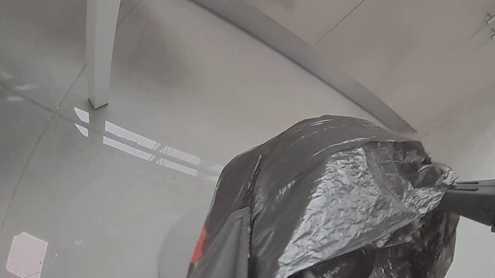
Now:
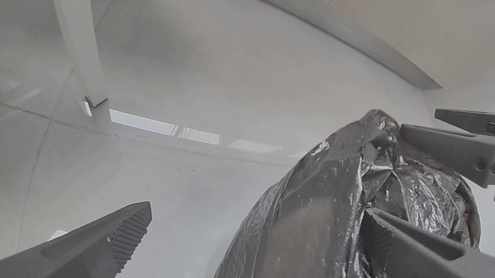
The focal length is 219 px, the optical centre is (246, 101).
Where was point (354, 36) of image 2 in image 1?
[335, 77]
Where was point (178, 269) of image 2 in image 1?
[149, 264]
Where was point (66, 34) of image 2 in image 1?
[89, 43]
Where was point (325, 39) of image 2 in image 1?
[308, 78]
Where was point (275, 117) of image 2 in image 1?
[252, 142]
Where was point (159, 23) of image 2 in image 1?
[161, 45]
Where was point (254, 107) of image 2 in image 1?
[235, 131]
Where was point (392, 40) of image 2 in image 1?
[370, 84]
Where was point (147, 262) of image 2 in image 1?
[122, 253]
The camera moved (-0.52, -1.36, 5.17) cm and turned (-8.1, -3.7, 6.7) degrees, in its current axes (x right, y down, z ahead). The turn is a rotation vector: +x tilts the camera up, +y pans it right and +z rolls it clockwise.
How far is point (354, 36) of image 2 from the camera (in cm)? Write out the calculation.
Same point in image 1: (335, 77)
Lens distortion: too large to triangulate
Depth by eye: about 68.5 cm
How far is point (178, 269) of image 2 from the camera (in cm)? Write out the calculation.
Same point in image 1: (149, 264)
Lens distortion: too large to triangulate
Depth by eye: about 23.5 cm
